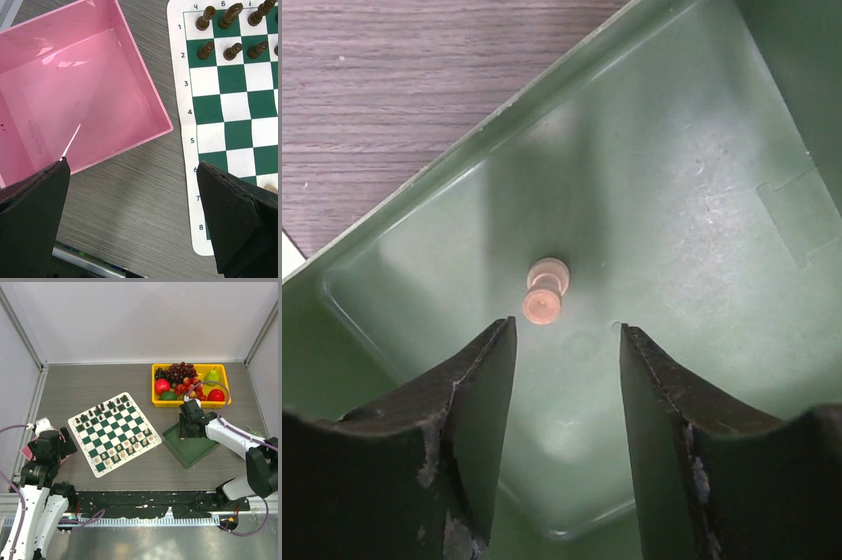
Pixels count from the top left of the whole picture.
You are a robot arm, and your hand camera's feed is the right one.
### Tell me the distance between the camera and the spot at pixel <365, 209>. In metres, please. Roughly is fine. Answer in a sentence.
The spot at pixel <365, 209> lies at roughly 0.18 metres from the camera.

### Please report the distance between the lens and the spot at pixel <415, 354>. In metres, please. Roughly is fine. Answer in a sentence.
The range from the camera to the spot at pixel <415, 354> is 0.20 metres.

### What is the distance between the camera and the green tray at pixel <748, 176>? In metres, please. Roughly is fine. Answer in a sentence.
The depth of the green tray at pixel <748, 176> is 0.16 metres.

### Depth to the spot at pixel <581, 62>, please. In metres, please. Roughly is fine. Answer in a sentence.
The spot at pixel <581, 62> is at a depth of 0.15 metres.

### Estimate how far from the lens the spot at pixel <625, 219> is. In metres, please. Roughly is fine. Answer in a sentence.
The camera depth at the spot at pixel <625, 219> is 0.17 metres.

